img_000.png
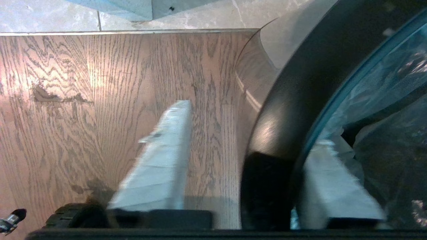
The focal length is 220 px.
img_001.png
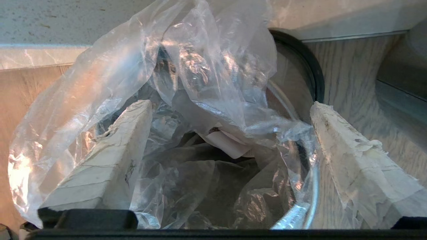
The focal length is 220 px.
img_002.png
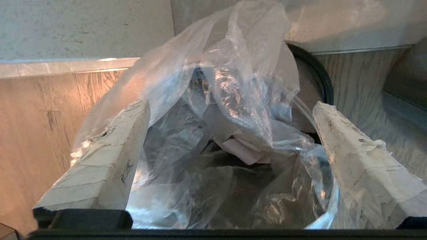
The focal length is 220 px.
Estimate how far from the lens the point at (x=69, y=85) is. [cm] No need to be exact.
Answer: 73 cm
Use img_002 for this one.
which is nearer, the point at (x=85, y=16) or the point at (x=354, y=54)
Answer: the point at (x=85, y=16)
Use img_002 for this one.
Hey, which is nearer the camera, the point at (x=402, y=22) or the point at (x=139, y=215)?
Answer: the point at (x=139, y=215)
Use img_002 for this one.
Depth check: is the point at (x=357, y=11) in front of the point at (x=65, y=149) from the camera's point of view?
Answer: yes
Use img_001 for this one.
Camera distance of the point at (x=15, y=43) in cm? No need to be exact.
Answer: 25 cm
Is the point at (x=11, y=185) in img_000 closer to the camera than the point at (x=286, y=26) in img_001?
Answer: no
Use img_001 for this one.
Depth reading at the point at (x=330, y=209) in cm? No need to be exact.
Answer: 47 cm
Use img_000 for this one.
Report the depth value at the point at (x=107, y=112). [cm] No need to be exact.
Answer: 45 cm
